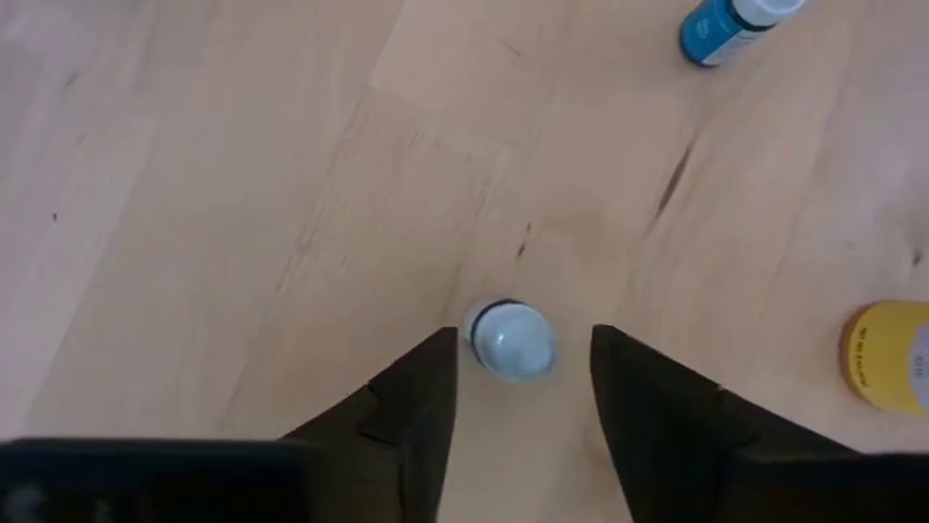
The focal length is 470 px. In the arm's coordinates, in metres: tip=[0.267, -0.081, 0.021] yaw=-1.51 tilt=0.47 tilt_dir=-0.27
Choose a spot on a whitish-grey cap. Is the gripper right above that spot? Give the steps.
Whitish-grey cap: at (507, 339)
Going straight down, the gripper lands at: (504, 346)
Gap right in the picture ≈ 0.001 m
Gap up in the picture ≈ 0.001 m
Picture right, in the arm's axes = (cos(yaw), sin(yaw)) = (cos(-1.51), sin(-1.51)) = (0.061, -0.998)
Picture up, in the arm's axes = (-sin(yaw), cos(yaw)) = (0.998, 0.061)
Move = gap right × picture right + gap up × picture up = 0.001 × (0.061, -0.998) + 0.001 × (0.998, 0.061) = (0.001, -0.001) m
Goal = tip + move = (0.267, -0.081) + (0.001, -0.001) = (0.268, -0.082) m
Length of the move = √(0.001² + (-0.001)²) = 0.001 m
Lined up (within 0.02 m)? 0.001 < 0.02, so yes
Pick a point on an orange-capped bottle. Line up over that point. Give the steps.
Orange-capped bottle: at (887, 356)
Going straight down, the gripper lands at: (504, 346)
Gap right in the picture ≈ 0.117 m
Gap up in the picture ≈ -0.005 m
Picture right, in the arm's axes = (cos(yaw), sin(yaw)) = (cos(-1.51), sin(-1.51)) = (0.061, -0.998)
Picture up, in the arm's axes = (-sin(yaw), cos(yaw)) = (0.998, 0.061)
Move = gap right × picture right + gap up × picture up = 0.117 × (0.061, -0.998) + (-0.005) × (0.998, 0.061) = (0.002, -0.117) m
Goal = tip + move = (0.267, -0.081) + (0.002, -0.117) = (0.269, -0.198) m
Length of the move = √(0.002² + (-0.117)²) = 0.117 m
Lined up to begin with (within 0.02 m)? 0.117 ≥ 0.02, so no
